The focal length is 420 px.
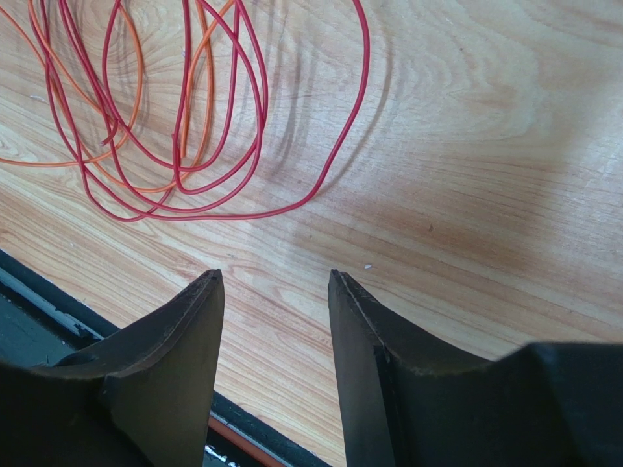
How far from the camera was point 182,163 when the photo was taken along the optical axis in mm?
186

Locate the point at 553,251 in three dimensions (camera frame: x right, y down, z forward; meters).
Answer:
(0.073, 0.005, 0.133)

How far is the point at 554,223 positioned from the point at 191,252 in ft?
0.486

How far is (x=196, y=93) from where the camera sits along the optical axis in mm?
173

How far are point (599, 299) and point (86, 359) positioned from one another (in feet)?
0.457

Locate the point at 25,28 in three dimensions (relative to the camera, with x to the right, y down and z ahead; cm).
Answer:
(-15.2, -10.9, 20.8)

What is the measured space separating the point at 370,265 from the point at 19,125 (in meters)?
0.221

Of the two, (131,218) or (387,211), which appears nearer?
(387,211)

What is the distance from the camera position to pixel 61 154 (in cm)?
22.2

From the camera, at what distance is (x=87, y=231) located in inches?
9.07

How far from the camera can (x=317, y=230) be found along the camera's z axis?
6.54 inches

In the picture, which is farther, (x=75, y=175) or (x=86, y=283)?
(x=86, y=283)

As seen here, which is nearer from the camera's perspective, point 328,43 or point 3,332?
point 328,43

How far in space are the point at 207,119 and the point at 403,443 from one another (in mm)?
146

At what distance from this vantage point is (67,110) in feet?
0.667

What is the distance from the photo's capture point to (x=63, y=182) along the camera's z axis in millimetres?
228

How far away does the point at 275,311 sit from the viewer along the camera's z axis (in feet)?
0.611
